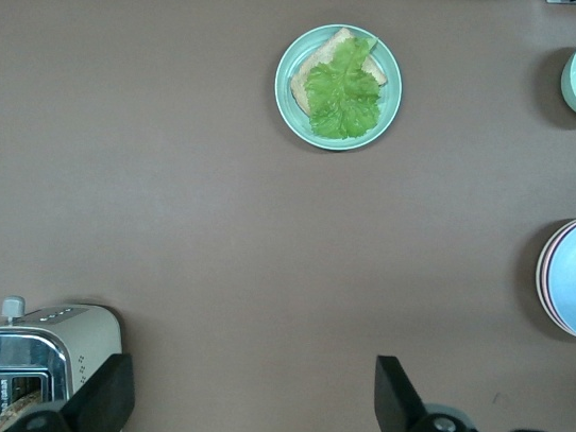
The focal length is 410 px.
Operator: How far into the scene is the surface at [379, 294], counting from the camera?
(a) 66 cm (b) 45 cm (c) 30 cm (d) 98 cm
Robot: (a)
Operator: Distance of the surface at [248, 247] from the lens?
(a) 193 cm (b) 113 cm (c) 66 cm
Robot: (c)
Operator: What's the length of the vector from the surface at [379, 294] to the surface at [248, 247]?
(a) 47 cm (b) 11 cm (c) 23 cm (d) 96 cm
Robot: (c)
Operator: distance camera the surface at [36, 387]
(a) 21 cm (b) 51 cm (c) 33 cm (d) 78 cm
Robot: (b)
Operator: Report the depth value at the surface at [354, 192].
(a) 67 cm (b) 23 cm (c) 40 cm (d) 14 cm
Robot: (a)
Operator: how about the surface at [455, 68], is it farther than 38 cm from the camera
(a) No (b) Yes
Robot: (b)
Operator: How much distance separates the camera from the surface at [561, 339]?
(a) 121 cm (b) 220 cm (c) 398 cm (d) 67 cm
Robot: (d)
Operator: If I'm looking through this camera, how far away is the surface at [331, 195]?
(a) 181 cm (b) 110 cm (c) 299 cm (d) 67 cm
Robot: (d)
